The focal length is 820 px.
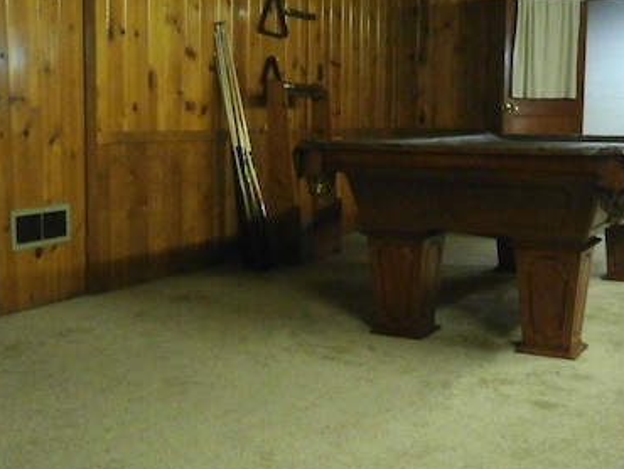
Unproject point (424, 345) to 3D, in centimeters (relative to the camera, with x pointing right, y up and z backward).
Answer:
(46, -46, -341)

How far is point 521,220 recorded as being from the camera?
10.5ft

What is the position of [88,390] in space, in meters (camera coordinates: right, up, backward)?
(-0.76, -0.53, -2.83)

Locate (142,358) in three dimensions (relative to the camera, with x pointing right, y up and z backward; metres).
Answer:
(-0.66, -0.48, -3.21)

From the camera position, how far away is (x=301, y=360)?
319 centimetres

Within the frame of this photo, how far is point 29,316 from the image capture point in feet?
12.7

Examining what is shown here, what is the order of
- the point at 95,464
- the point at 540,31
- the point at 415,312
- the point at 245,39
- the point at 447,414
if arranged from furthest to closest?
the point at 540,31 → the point at 245,39 → the point at 415,312 → the point at 447,414 → the point at 95,464

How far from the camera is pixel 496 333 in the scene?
3.59m

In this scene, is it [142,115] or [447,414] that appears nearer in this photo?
[447,414]

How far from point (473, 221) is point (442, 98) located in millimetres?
4327

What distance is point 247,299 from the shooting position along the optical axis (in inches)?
168

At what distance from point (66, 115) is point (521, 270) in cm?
238

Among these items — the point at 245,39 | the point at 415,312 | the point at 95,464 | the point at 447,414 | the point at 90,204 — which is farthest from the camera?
the point at 245,39

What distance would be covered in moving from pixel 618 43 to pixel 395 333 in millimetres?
8351

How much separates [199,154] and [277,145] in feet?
1.87

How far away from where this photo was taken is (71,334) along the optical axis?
3553 mm

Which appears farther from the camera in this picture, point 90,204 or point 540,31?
point 540,31

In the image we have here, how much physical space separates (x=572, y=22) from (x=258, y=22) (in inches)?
108

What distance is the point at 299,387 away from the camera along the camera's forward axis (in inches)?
113

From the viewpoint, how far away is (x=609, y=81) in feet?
34.9

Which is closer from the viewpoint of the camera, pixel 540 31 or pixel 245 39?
pixel 245 39

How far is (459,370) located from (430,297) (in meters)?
0.57

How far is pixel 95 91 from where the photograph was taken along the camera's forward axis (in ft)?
14.1
